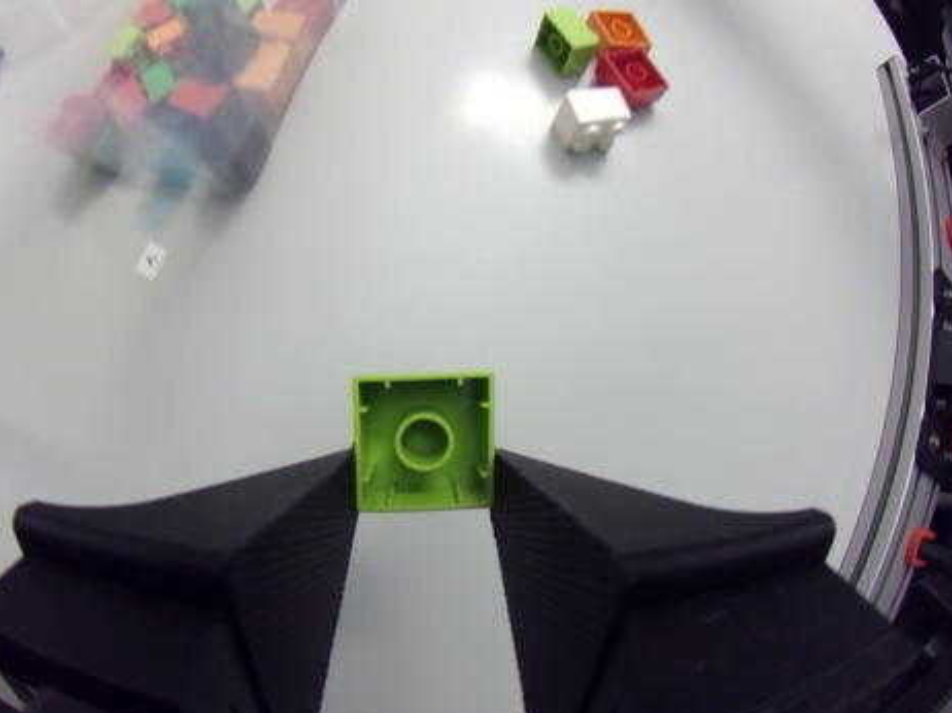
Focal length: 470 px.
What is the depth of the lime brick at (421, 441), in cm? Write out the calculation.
Actual size ≈ 3.1 cm
Opposite edges: (420, 375), (424, 509)
Apparent size = √((424 - 420)² + (509 - 375)²) = 134 px
Depth = focal length · actual size / apparent size = 470 · 3.1 / 134 = 10.9 cm
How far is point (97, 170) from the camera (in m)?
0.230
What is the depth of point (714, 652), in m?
0.032
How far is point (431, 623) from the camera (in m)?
0.205
